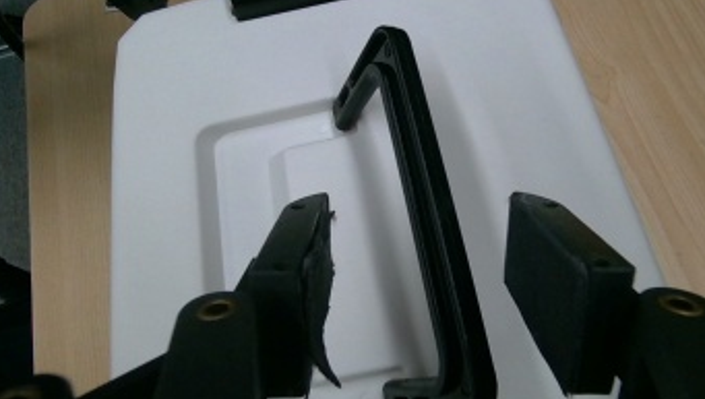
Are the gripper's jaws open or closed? They are open.
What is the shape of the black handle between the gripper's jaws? It is a long, straight bar with ends that bend toward the white surface, like a squared-off U.
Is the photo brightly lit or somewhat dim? The photo is somewhat dim, with soft shadows.
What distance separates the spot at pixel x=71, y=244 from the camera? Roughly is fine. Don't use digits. thirty-three centimetres
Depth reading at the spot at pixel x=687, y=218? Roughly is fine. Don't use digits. twenty-seven centimetres
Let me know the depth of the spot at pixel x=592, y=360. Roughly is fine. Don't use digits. seven centimetres
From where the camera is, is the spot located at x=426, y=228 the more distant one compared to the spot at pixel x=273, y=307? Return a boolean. true
